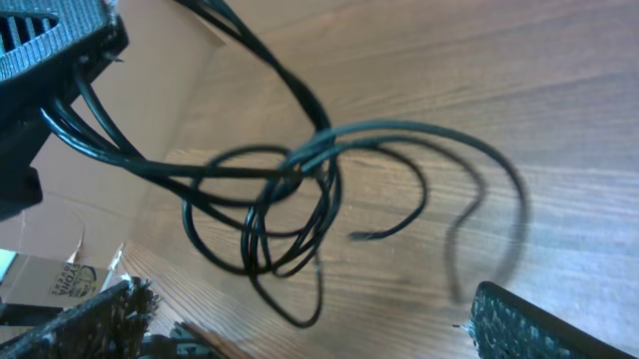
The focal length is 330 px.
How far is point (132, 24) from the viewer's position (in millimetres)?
896

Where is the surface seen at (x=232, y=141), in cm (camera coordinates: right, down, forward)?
(-20.4, -8.9, 78.1)

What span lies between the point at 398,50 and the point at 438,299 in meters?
0.417

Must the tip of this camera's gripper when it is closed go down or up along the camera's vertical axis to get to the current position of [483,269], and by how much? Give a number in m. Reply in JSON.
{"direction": "down", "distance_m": 0.068}

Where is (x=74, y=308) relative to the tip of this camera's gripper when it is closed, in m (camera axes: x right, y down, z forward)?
(-0.055, -0.005, -0.022)

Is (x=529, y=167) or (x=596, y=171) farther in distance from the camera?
(x=529, y=167)

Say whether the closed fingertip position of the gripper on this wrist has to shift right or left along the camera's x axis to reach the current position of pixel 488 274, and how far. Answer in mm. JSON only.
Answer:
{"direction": "right", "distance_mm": 190}

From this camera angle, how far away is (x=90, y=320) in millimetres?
71

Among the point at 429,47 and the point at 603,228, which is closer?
the point at 603,228

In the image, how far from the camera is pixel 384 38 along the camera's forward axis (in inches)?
23.80

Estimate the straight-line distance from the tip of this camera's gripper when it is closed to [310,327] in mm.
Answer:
408

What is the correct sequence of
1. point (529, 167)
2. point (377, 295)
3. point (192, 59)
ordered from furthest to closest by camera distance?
1. point (192, 59)
2. point (377, 295)
3. point (529, 167)

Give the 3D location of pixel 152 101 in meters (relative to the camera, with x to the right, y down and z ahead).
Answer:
(-0.486, -0.227, 0.952)

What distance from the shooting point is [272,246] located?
0.567 m

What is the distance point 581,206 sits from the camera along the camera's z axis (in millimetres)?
329

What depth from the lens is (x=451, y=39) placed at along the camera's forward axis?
51.2 centimetres

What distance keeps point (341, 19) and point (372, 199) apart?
450 mm

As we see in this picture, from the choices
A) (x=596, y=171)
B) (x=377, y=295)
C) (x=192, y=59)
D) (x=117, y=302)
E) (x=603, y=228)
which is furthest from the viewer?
(x=192, y=59)

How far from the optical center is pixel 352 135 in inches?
21.94

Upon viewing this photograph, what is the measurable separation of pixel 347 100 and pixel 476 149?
0.844ft

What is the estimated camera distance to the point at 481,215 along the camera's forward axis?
1.256 feet

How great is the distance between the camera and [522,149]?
0.385 metres

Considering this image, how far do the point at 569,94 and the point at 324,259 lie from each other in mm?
380

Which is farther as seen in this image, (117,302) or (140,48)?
(140,48)

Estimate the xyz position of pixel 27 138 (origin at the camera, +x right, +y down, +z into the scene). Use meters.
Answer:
(-0.113, -0.015, 0.125)

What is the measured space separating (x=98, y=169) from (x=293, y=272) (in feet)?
2.172

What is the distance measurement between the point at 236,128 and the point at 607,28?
685 mm
